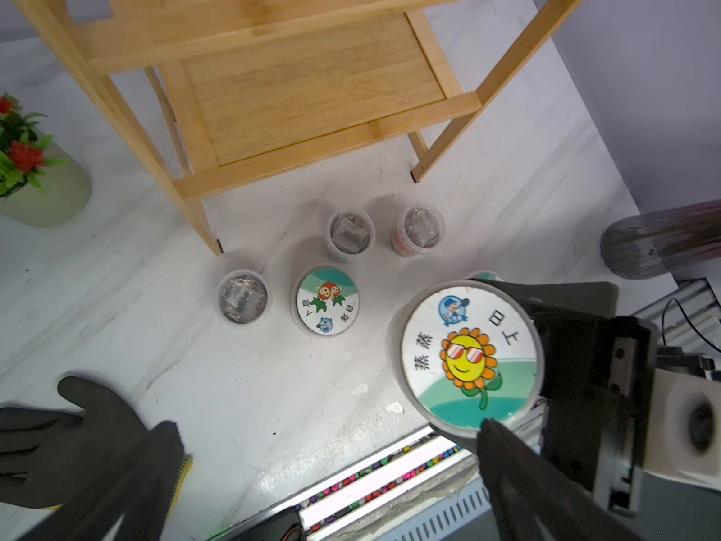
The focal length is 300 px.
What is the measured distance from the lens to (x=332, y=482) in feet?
1.341

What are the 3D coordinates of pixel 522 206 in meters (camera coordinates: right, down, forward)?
(0.286, -0.107, 0.572)

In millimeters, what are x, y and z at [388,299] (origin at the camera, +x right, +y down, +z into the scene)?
(40, 41, 475)

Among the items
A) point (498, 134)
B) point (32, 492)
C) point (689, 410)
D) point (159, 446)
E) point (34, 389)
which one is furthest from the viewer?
point (498, 134)

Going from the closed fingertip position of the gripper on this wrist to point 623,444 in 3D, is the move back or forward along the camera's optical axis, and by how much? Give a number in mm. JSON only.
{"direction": "forward", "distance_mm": 83}

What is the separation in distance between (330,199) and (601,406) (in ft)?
1.286

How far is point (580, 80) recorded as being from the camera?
70.5 centimetres

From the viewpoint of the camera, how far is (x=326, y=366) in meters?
0.433

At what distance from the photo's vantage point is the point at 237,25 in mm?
144

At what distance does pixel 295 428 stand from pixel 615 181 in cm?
72.4

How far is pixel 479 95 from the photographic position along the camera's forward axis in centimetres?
35.5

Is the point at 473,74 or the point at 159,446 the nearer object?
the point at 159,446

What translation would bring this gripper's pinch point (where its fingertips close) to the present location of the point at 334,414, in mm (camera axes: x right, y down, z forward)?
(-30, 138, 328)

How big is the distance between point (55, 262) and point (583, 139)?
91.4cm

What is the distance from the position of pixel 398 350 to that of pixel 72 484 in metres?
0.418

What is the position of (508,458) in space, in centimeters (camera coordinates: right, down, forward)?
(4.0, 4.8, 8.7)

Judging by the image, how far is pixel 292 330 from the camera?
1.411ft

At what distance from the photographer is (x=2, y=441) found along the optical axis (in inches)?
12.12

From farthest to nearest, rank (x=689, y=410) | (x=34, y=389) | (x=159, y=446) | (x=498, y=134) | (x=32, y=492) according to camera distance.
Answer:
1. (x=498, y=134)
2. (x=34, y=389)
3. (x=32, y=492)
4. (x=689, y=410)
5. (x=159, y=446)

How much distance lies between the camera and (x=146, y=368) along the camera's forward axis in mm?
374

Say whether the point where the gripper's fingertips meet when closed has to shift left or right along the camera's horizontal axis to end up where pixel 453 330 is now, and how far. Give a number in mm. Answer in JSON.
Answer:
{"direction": "right", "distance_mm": 62}

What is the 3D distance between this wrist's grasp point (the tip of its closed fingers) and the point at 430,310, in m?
0.108

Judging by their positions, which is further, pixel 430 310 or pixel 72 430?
pixel 72 430

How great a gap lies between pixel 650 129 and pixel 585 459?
71.3 cm

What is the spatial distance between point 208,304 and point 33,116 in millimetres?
276

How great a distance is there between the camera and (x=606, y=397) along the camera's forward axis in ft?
0.604
